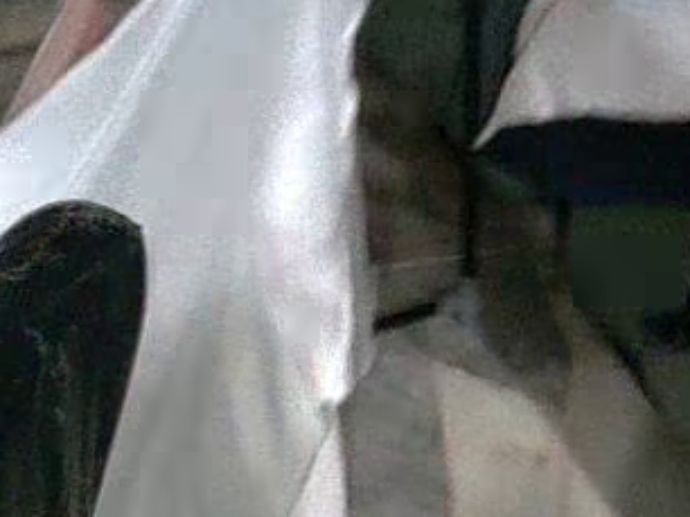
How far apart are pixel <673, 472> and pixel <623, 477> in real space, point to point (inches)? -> 2.3 inches
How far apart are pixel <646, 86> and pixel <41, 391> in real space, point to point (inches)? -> 17.3 inches
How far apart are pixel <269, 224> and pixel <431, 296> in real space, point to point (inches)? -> 27.5 inches
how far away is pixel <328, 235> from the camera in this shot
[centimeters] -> 44.0 centimeters
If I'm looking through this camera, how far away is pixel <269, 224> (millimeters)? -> 390 millimeters
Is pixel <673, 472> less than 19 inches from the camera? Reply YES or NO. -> NO
